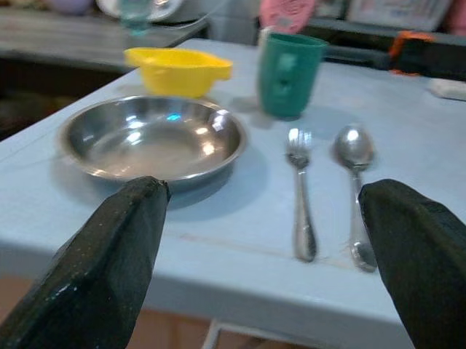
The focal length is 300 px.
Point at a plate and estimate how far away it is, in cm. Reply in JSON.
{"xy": [149, 138], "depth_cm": 29.5}
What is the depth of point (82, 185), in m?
0.230
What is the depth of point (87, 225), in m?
0.067
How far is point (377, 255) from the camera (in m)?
0.090
